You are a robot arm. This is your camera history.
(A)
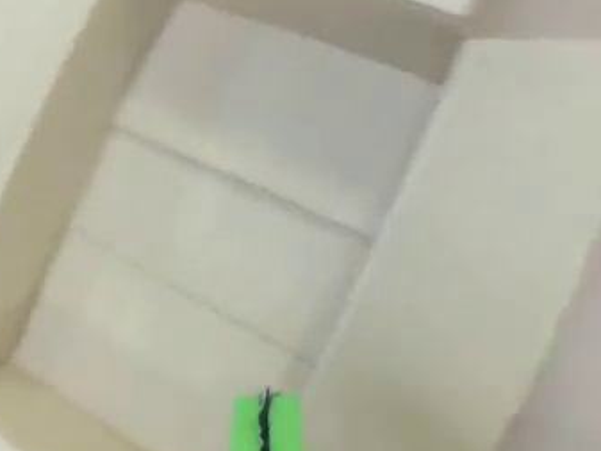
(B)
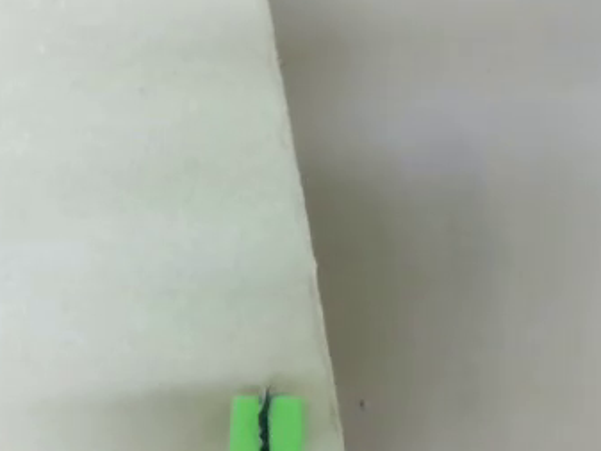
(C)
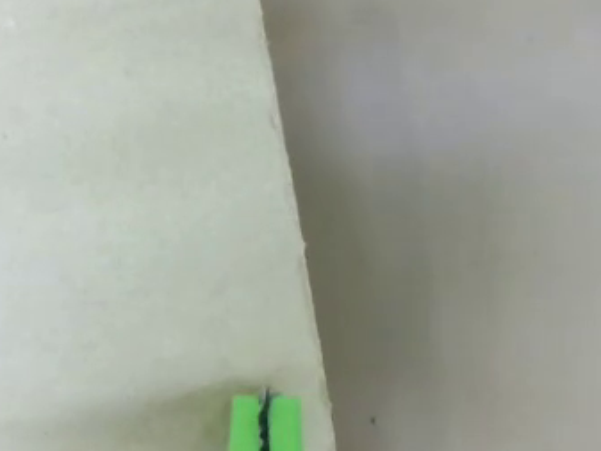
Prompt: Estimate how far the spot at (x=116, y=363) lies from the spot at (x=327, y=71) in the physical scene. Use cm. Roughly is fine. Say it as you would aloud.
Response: Twelve centimetres

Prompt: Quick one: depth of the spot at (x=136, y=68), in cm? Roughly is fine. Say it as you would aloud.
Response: Twelve centimetres

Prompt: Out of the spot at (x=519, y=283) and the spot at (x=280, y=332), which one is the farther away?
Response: The spot at (x=519, y=283)

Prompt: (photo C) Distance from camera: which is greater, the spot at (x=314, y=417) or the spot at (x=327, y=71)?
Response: The spot at (x=327, y=71)

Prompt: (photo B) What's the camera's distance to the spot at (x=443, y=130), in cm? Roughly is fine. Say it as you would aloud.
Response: Twenty-four centimetres

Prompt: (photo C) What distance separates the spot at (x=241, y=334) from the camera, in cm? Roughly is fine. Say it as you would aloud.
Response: Fourteen centimetres

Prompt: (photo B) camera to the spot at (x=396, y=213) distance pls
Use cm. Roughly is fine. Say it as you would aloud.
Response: Twenty-five centimetres

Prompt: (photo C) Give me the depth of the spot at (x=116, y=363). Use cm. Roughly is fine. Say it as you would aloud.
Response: Thirteen centimetres

